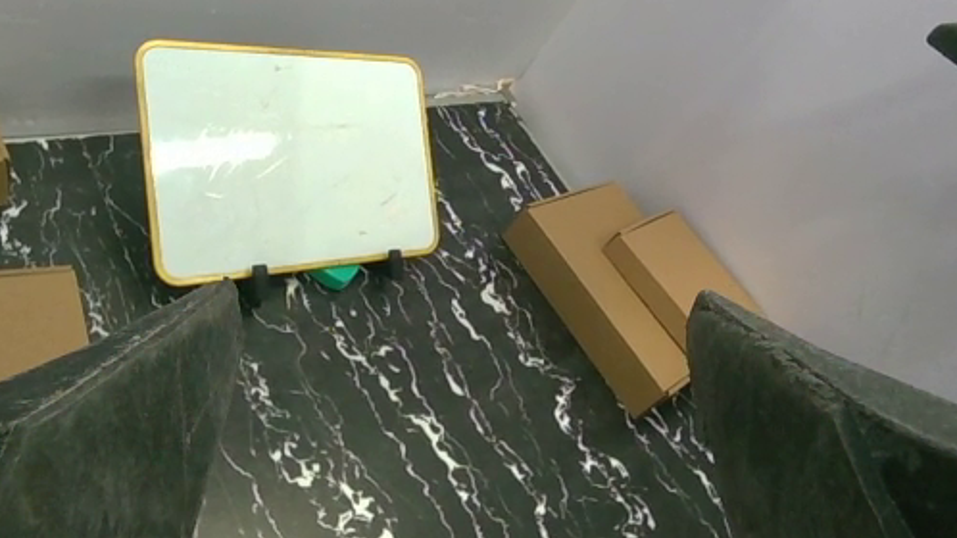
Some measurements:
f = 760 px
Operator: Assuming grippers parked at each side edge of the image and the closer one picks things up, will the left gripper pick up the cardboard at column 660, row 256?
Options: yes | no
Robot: no
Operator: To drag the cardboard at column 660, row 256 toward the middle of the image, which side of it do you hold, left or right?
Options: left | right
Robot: left
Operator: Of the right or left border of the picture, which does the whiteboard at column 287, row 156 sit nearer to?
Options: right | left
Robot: left
